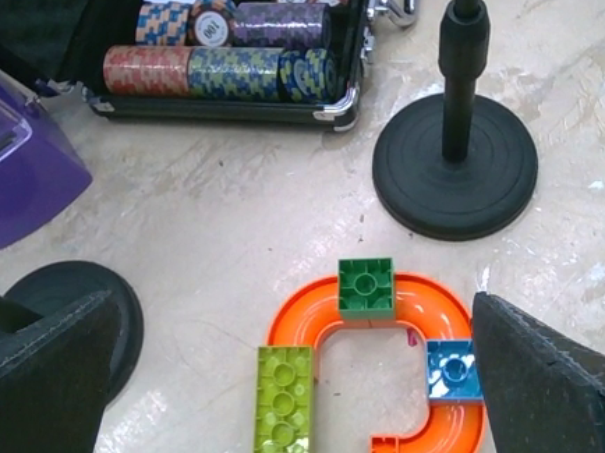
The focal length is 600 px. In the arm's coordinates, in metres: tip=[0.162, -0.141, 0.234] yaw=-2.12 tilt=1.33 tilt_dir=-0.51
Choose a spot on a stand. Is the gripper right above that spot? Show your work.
Stand: pixel (455, 179)
Spot straight below the gripper: (378, 427)
Error right in the image ≈ 0.059 m
Error up in the image ≈ 0.150 m
Image right, in the arm's axes = (cos(yaw), sin(yaw)) = (cos(-2.12), sin(-2.12)) = (-0.522, -0.853)
Image up, in the arm's axes = (-sin(yaw), cos(yaw)) = (0.853, -0.522)
Move = error right × image right + error up × image up = 0.059 × (-0.522, -0.853) + 0.150 × (0.853, -0.522) = (0.097, -0.129) m
Goal = tip + move = (0.162, -0.141) + (0.097, -0.129) = (0.259, -0.270) m
Distance to move = √(0.097² + (-0.129)²) = 0.161 m
Lined up (within 0.02 m)? 0.161 ≥ 0.02, so no
